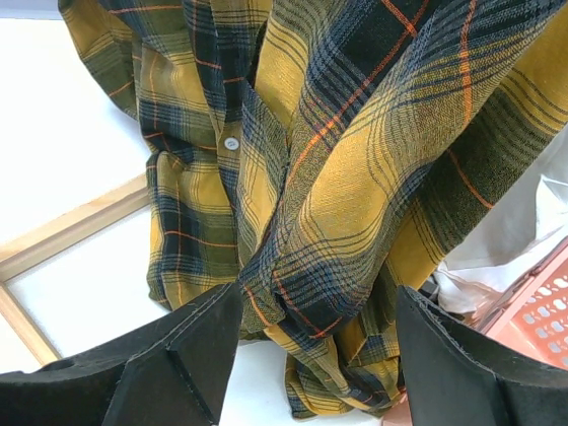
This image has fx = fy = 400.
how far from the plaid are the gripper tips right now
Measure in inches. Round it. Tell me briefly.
Looks like 3 in.
